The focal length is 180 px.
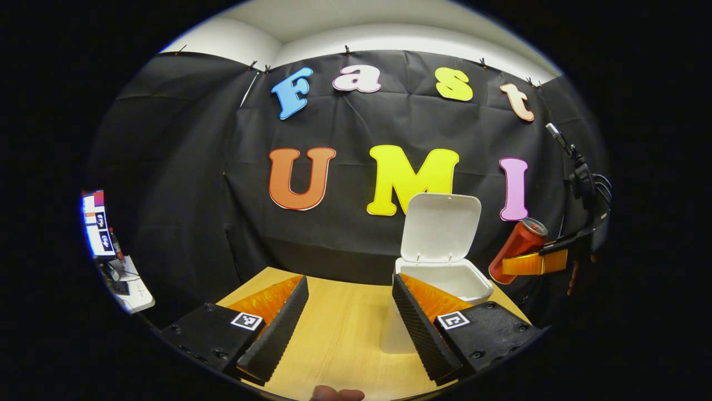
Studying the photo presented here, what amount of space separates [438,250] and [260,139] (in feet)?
2.812

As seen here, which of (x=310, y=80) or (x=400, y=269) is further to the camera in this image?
(x=310, y=80)

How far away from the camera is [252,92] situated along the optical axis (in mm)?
655

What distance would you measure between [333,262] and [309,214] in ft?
0.826

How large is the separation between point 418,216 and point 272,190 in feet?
2.022

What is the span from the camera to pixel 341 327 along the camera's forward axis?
450mm

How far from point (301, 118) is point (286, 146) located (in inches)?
6.19

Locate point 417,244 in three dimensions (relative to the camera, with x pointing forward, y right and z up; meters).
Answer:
(0.400, 0.152, -0.109)

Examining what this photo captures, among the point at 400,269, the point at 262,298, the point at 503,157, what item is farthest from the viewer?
the point at 503,157

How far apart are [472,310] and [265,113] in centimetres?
98.6

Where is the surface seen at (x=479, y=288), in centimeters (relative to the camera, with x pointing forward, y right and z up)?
(27.5, 27.1, -20.5)

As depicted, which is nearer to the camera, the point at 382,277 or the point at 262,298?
the point at 262,298

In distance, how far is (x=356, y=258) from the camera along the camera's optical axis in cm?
70.2

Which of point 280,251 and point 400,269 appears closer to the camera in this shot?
point 400,269

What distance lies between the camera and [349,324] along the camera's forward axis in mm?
466

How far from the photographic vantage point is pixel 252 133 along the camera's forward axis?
68.1 centimetres

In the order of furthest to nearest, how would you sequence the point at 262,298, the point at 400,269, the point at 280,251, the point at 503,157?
the point at 280,251, the point at 503,157, the point at 400,269, the point at 262,298

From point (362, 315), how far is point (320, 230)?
1.361 feet

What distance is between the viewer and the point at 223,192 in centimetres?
70.2

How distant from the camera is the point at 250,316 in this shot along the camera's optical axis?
6.2 centimetres

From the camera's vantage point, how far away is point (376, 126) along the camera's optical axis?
0.656 metres

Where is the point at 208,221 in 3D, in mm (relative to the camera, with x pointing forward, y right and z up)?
(624, -678, -88)

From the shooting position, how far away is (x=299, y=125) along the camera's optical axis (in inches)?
27.28
